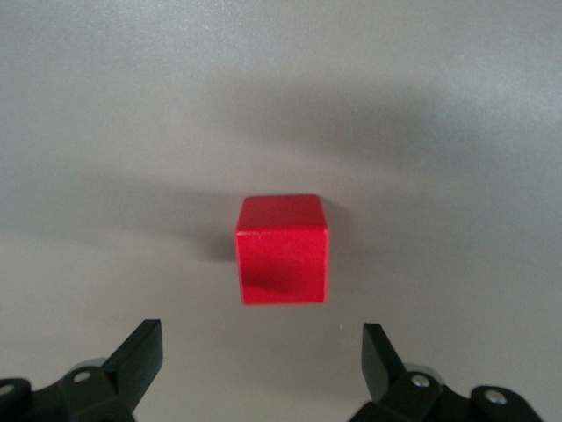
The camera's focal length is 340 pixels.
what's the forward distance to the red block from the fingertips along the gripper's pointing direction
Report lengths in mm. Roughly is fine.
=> The red block is 23 millimeters ahead.
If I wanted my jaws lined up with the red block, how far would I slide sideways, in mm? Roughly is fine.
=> I'd say 10 millimeters to the right.
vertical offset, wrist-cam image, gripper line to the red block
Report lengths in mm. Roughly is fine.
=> It's 41 millimeters up.
